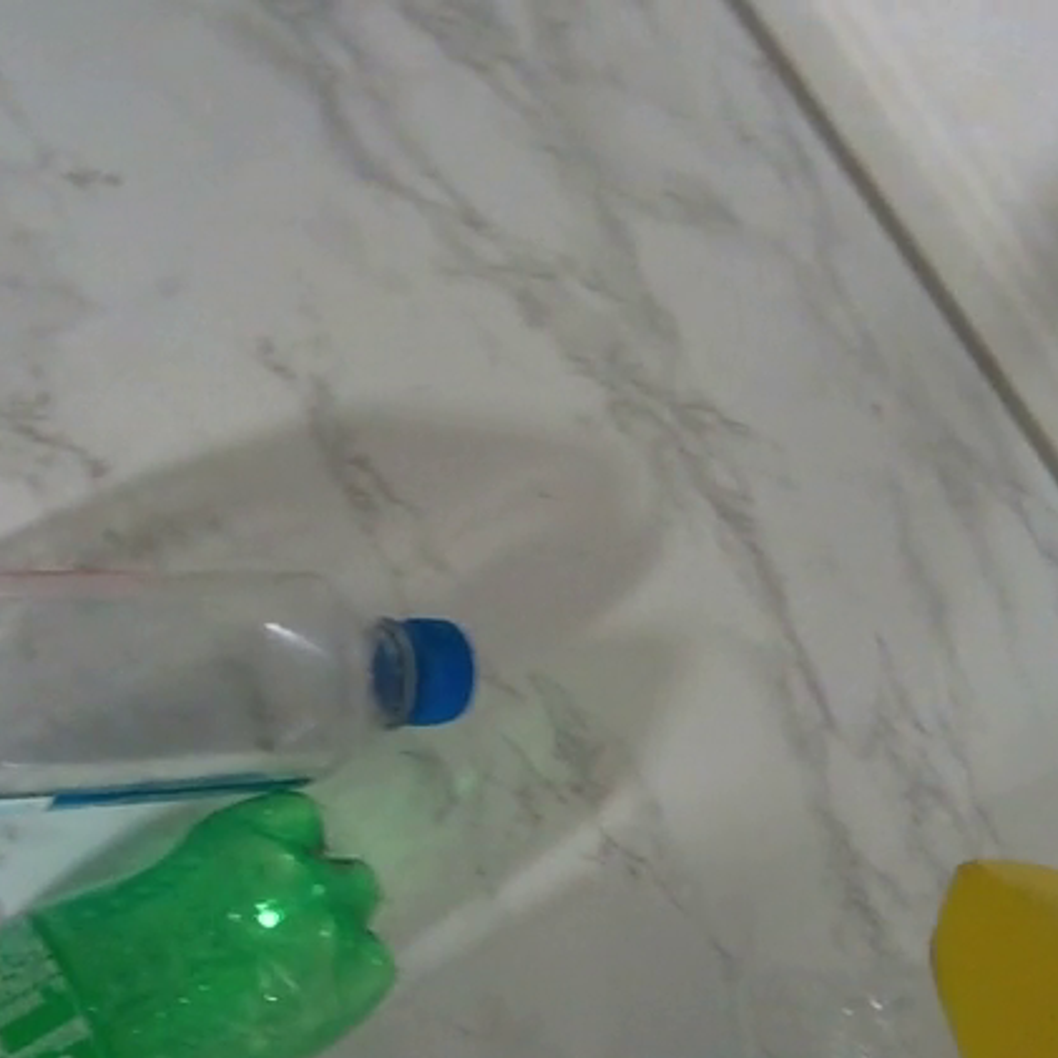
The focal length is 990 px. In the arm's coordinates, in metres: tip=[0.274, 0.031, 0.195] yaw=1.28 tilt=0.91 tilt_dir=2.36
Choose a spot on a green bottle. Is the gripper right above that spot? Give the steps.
Green bottle: at (114, 1011)
Spot straight below the gripper: (96, 870)
Error right in the image ≈ 0.001 m
Error up in the image ≈ -0.027 m
Image right, in the arm's axes = (cos(yaw), sin(yaw)) = (cos(1.28), sin(1.28)) = (0.287, 0.958)
Image up, in the arm's axes = (-sin(yaw), cos(yaw)) = (-0.958, 0.287)
Move = error right × image right + error up × image up = 0.001 × (0.287, 0.958) + (-0.027) × (-0.958, 0.287) = (0.026, -0.007) m
Target = tip + move = (0.274, 0.031) + (0.026, -0.007) = (0.300, 0.024) m
Distance to move = √(0.026² + (-0.007)²) = 0.027 m
Lined up (within 0.02 m)? 0.027 ≥ 0.02, so no
